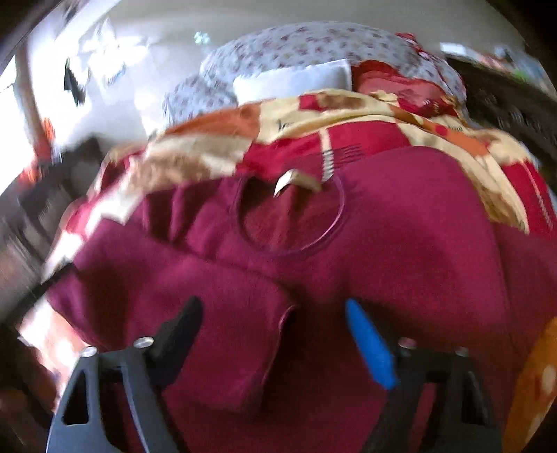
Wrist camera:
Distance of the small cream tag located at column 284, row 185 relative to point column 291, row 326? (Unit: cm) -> 12.7 cm.
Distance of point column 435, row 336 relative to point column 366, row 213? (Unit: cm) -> 9.5 cm.
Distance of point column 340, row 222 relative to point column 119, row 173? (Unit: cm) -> 54.3 cm.
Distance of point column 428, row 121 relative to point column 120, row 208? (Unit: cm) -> 61.4 cm.
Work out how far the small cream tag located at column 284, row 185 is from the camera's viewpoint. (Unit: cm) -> 19.2 cm.
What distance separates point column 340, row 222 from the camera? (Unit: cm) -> 14.1 cm.
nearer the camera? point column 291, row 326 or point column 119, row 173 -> Point column 291, row 326.
